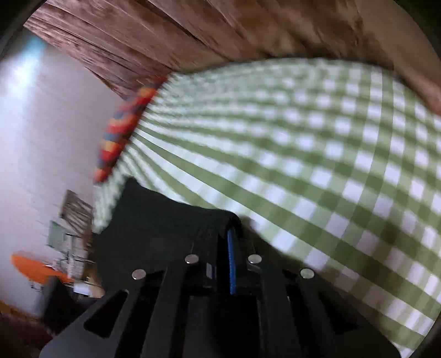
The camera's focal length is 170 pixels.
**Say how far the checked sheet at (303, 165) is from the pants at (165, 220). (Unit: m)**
0.162 meters or so.

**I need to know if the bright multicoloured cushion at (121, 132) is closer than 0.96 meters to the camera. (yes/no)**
yes

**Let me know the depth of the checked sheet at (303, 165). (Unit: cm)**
Looks like 12.4 centimeters.

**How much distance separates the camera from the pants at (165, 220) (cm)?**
I'd estimate 19.4 centimeters.

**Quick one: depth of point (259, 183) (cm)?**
Around 14.2 centimeters.

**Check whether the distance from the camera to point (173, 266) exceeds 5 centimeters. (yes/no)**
yes

